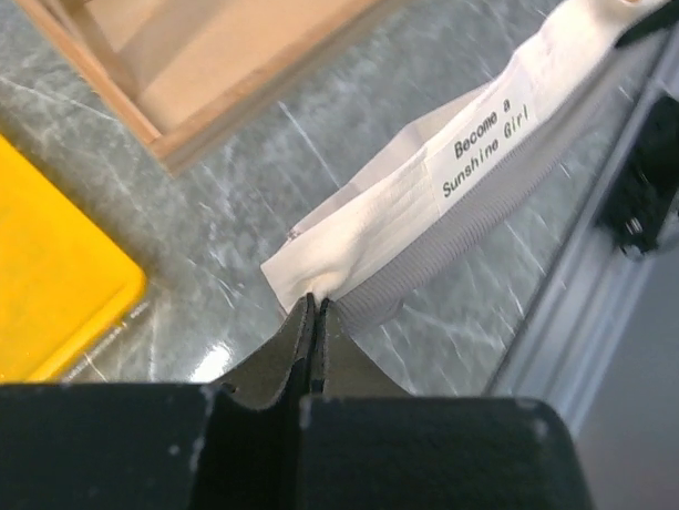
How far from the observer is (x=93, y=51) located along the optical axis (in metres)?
0.375

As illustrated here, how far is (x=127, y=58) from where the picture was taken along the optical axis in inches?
17.85

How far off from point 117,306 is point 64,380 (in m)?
0.107

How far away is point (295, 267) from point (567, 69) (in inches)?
5.72

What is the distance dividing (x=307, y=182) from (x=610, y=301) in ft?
1.128

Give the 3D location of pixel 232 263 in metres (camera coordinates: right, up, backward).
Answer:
(-0.105, -0.008, -0.422)

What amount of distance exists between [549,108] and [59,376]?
428 mm

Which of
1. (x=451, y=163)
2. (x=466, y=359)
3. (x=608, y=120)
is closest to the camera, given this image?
(x=451, y=163)

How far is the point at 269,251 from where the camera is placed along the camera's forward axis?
42.9 cm

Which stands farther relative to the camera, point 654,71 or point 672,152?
point 654,71

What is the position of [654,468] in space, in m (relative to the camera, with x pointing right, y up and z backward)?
(0.308, -0.209, -0.421)

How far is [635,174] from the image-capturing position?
482mm

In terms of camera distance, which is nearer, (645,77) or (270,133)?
(270,133)

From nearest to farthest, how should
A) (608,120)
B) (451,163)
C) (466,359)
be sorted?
(451,163), (466,359), (608,120)

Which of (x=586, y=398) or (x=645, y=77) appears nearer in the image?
(x=586, y=398)

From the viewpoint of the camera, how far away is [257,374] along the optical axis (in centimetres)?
8.4

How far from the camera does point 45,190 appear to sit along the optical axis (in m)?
0.366

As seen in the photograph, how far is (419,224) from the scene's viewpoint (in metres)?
0.155

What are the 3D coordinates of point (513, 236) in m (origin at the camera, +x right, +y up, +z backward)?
(0.185, 0.019, -0.462)

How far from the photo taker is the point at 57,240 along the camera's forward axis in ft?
1.321

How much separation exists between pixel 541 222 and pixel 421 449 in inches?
19.25

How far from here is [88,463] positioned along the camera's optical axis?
0.103ft

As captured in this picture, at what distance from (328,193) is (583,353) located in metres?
0.308
